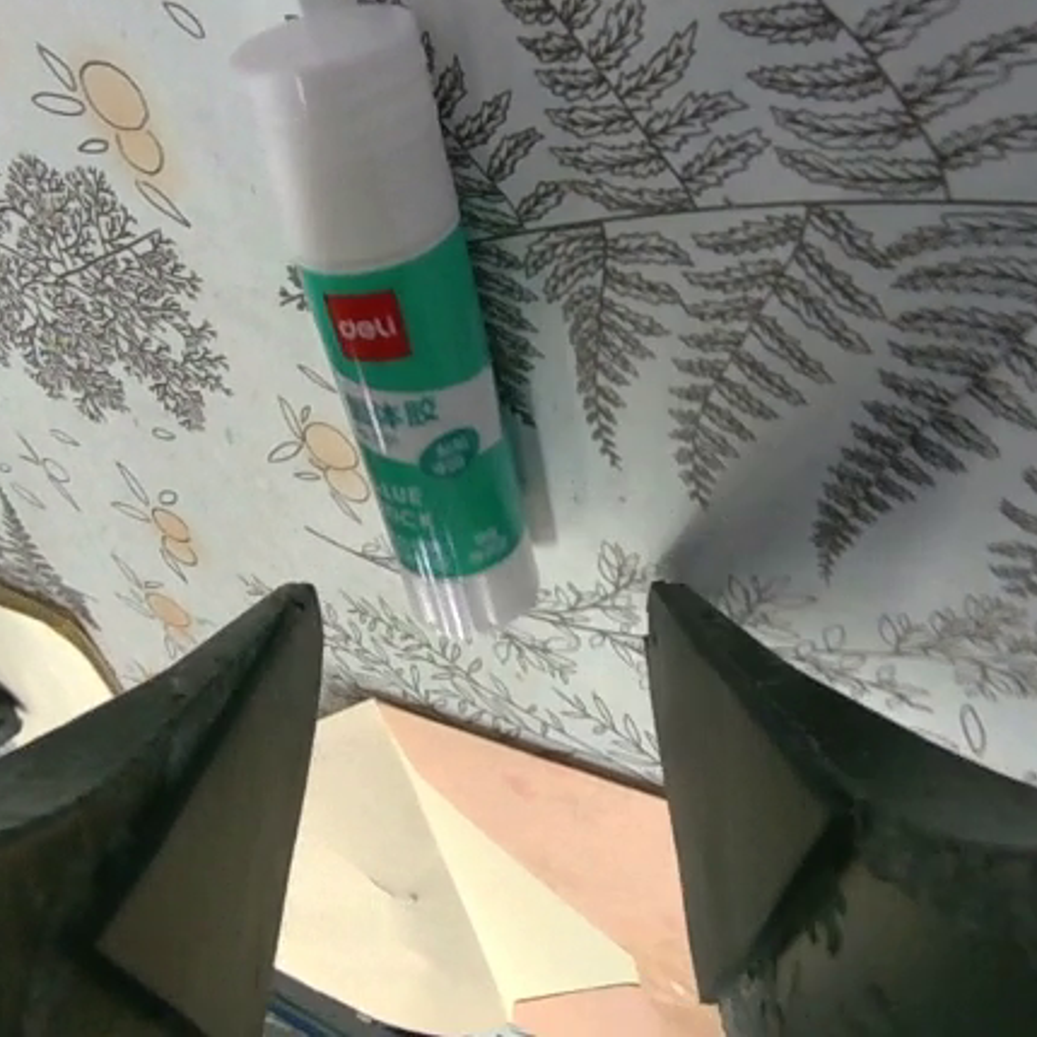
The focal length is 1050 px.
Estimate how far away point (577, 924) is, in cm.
24.2
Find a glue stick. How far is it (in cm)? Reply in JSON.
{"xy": [331, 71], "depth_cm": 10.4}
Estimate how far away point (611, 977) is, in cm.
25.5
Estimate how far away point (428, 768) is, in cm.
22.2
